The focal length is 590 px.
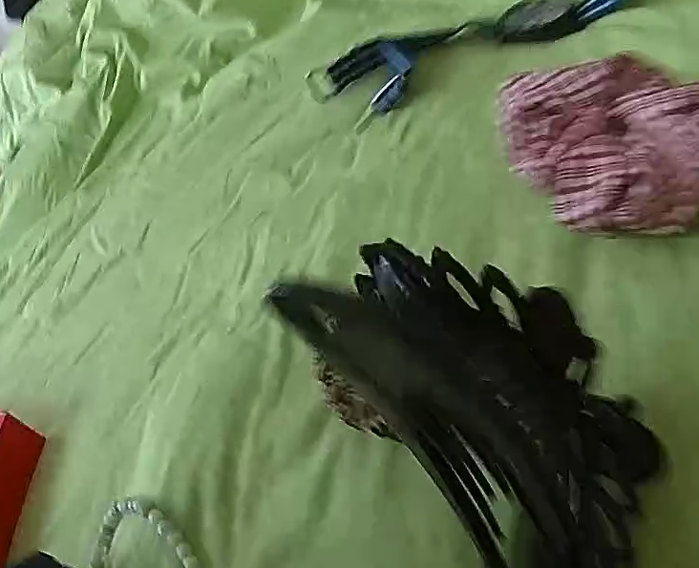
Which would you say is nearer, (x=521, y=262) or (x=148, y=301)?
(x=521, y=262)

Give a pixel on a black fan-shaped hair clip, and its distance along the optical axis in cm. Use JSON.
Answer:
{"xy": [497, 412], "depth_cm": 10.4}

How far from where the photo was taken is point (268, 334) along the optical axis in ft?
0.751

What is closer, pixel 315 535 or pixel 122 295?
pixel 315 535

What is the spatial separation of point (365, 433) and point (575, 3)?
0.826 feet

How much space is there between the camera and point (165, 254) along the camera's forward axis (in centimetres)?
32.4

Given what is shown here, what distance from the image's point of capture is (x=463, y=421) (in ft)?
0.345

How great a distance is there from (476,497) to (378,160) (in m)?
0.183

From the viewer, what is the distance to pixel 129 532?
0.207m

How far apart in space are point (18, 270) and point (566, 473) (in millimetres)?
541

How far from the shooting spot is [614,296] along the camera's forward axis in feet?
0.522

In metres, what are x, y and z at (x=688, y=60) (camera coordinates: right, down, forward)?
(0.132, -0.103, 0.204)

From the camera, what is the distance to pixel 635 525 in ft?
0.381

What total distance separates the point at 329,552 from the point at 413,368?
0.081m

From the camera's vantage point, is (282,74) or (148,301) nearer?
(148,301)

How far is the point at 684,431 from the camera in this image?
12.3cm

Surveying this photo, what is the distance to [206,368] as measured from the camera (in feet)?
0.780

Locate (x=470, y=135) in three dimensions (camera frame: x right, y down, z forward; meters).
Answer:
(0.049, -0.066, 0.244)
